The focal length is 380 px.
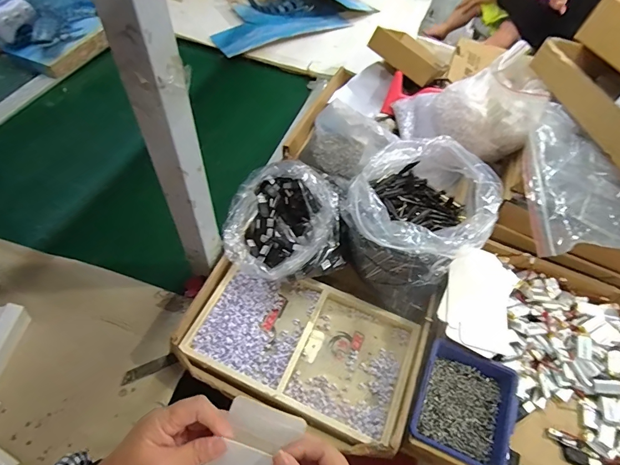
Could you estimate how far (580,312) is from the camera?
613mm

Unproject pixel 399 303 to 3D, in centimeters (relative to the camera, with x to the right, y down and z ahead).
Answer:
(14.3, 11.4, 61.1)

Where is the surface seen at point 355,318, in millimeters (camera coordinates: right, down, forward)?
(75, 142, 630)

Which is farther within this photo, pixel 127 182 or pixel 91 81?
pixel 91 81

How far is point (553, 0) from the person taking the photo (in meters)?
1.06

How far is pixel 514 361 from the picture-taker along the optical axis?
56.9 centimetres

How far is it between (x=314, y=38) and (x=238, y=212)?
0.71m

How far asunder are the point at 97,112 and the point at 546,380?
1.13 metres

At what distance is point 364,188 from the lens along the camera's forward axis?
54.0cm

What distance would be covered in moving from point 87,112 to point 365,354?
927 millimetres

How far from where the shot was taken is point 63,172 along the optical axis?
0.84 meters

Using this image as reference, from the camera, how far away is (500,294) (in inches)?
24.19

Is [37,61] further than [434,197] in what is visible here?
Yes

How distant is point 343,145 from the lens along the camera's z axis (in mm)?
763

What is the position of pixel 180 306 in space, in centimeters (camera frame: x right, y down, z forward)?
(-21.4, 12.3, 63.2)

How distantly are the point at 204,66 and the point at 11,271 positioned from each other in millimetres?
686

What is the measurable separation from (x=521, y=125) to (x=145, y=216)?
72.5 centimetres

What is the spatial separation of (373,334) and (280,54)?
843 mm

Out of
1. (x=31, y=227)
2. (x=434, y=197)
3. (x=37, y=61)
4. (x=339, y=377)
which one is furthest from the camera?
(x=37, y=61)

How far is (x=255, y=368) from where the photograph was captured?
0.57 meters

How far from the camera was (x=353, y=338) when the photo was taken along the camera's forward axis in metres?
0.61

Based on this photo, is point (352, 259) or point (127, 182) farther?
point (127, 182)

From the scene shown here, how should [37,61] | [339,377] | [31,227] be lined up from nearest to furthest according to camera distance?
[339,377]
[31,227]
[37,61]
